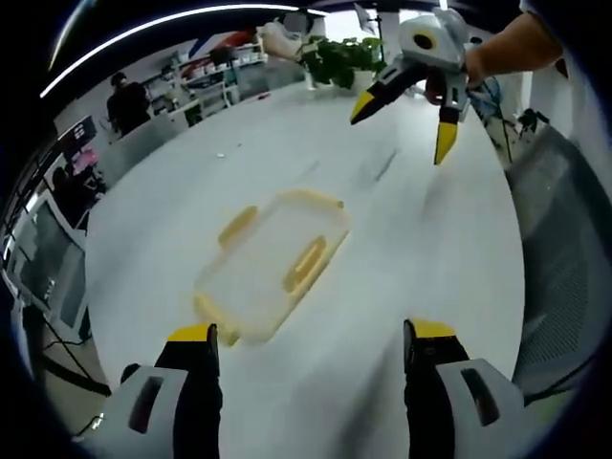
Distance from camera: which is greater, the potted plant seen at column 339, row 57 or the white table seen at column 172, row 201?
Options: the white table | the potted plant
Answer: the potted plant
The spot at pixel column 446, row 178 is how far from the camera?
Options: 46.8 cm | 16.4 cm | 27.7 cm | 79.2 cm
Answer: 27.7 cm
Is the spot at pixel column 334, row 121 in front of the spot at pixel column 195, row 94, as seen from the camera?
Options: No | Yes
Answer: Yes
Depth reading at the spot at pixel column 423, row 190?
Options: 26.3 cm | 12.2 cm
Answer: 26.3 cm
Tell me the distance between the camera and the spot at pixel column 393, row 181.
Options: 28.5 cm | 13.8 cm
Answer: 28.5 cm
